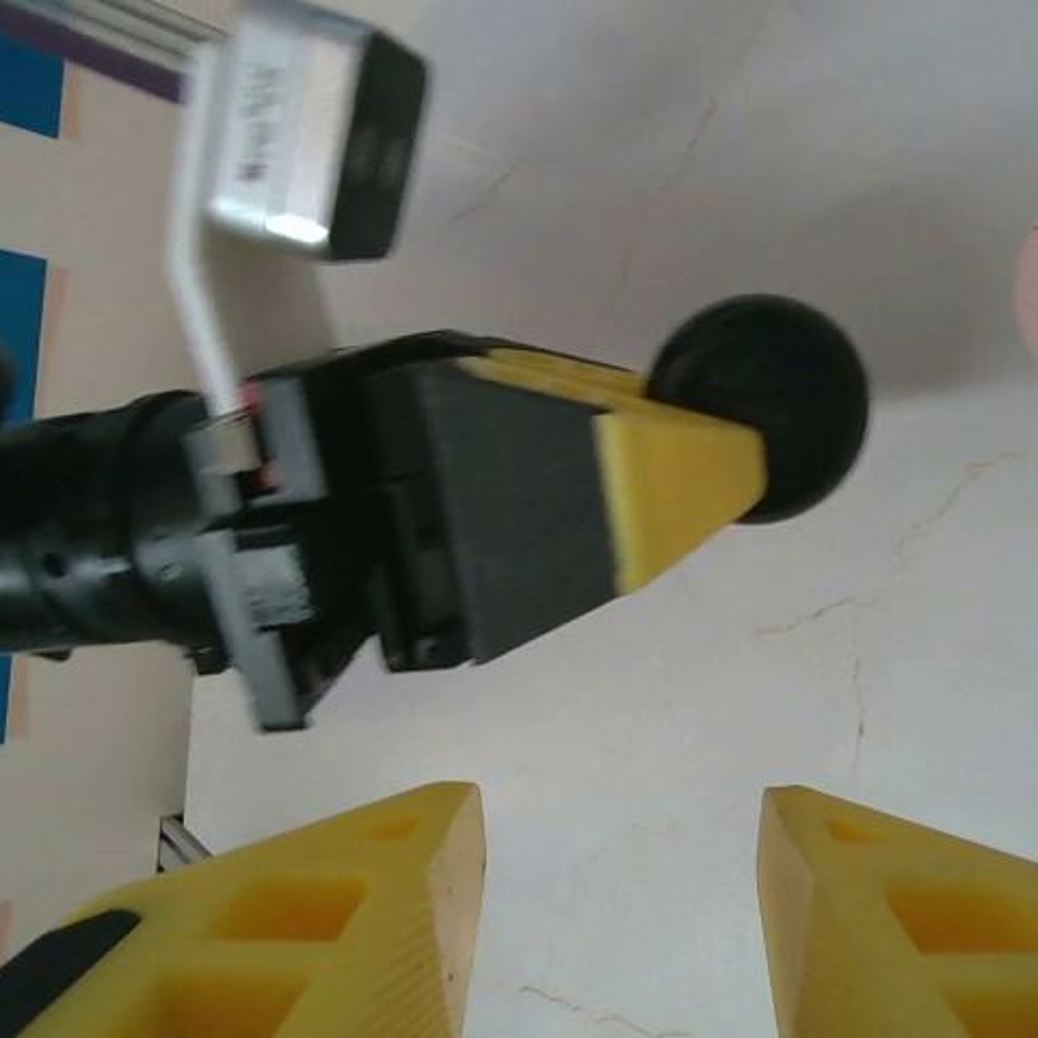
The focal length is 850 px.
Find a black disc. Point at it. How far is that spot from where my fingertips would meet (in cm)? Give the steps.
Where the fingertips would meet: pixel (621, 823), depth ≈ 9.4 cm
Black disc: pixel (760, 362), depth ≈ 17.5 cm
Forward = object depth − fingertip depth = 17.5 − 9.4 = 8.1 cm
Right of the fingertips ≈ 3.0 cm
Down from the fingertips ≈ -6.6 cm
Straight-line distance = √(forward² + right² + down²) = √(8.1² + 3.0² + (-6.6)²) = 10.9 cm
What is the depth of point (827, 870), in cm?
7.0
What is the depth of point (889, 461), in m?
0.232
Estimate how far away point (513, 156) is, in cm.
39.5
